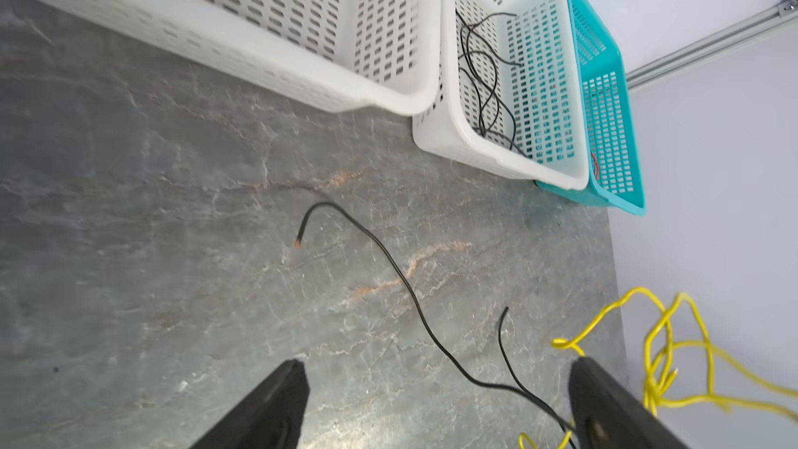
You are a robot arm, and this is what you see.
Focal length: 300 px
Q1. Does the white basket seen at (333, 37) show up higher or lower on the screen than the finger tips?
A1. Higher.

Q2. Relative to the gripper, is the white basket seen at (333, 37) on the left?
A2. Yes.

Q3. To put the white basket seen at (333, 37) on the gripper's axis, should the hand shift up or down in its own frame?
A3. Up.

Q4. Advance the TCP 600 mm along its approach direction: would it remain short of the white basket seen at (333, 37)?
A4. No.

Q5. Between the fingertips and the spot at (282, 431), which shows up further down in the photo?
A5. The spot at (282, 431).

